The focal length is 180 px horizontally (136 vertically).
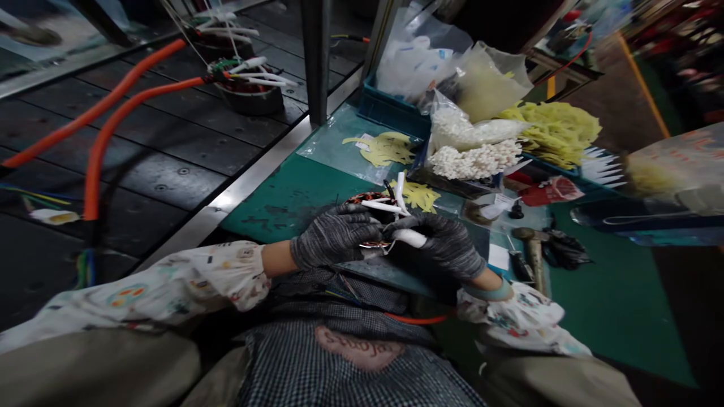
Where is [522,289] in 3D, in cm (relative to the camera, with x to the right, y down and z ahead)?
(23.0, 15.9, 25.0)

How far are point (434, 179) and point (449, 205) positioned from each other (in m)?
0.089

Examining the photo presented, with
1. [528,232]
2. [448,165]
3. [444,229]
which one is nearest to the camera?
[444,229]

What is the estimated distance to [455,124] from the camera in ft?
0.931

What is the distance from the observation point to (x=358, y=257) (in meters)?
0.255

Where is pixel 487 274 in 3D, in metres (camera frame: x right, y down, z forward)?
(0.166, 0.119, 0.229)

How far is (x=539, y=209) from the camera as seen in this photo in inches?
19.20

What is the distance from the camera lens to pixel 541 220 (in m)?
0.465

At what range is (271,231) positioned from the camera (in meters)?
0.310

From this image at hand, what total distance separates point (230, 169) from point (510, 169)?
624mm

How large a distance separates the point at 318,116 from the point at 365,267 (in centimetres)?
41.8

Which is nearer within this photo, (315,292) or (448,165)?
(448,165)

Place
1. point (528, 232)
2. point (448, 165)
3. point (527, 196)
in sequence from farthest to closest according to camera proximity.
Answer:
point (527, 196), point (528, 232), point (448, 165)

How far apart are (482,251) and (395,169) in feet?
1.016

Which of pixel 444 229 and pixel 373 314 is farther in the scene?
pixel 373 314

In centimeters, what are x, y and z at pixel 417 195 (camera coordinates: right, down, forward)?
(12.9, -2.8, 39.5)

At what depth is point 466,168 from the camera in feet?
0.987

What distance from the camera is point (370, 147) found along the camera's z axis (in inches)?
16.53

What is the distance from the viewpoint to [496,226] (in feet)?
1.373

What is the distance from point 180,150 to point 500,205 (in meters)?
0.661

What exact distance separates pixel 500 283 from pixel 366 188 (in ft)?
0.940

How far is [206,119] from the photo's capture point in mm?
366
